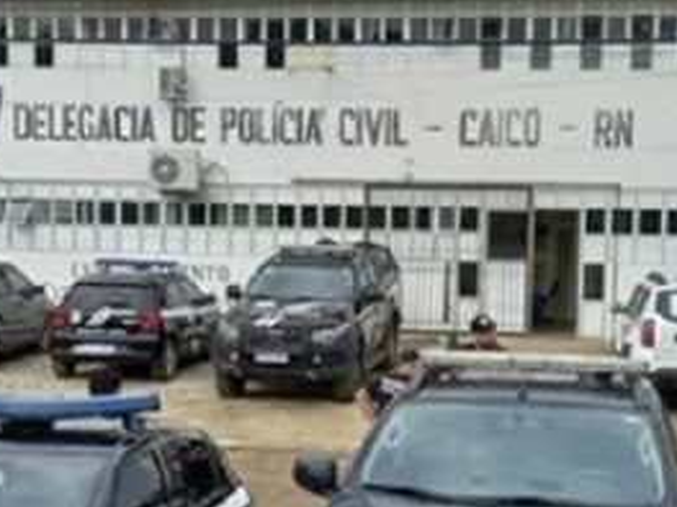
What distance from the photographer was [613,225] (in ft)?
74.8

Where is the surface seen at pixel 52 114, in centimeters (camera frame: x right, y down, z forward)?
(-518, -251, 2420)

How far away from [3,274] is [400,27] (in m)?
8.35

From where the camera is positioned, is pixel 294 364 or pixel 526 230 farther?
pixel 526 230

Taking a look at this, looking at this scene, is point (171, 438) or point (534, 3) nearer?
point (171, 438)

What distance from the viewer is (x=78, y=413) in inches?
244

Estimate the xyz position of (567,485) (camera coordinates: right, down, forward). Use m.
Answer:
(0.98, 0.99, 5.54)

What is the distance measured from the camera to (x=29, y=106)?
24.2 meters

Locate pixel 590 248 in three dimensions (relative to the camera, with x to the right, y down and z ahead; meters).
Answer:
(4.44, -0.09, 22.89)

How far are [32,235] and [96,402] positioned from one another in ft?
61.1

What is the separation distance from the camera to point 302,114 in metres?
23.6

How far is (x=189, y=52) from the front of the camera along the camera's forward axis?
23957 millimetres

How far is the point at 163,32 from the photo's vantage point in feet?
79.2

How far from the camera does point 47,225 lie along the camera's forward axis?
79.9 ft

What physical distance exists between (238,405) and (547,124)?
9.19m

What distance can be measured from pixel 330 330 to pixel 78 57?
34.2 feet

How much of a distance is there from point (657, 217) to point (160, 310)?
368 inches

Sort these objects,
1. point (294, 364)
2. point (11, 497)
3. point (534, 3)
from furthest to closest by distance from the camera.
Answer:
point (534, 3), point (294, 364), point (11, 497)

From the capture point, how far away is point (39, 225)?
2435 centimetres

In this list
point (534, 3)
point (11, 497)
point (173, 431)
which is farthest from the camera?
point (534, 3)

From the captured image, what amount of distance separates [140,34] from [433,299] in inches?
283

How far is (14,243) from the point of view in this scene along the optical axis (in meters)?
24.4

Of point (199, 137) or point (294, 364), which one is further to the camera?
point (199, 137)
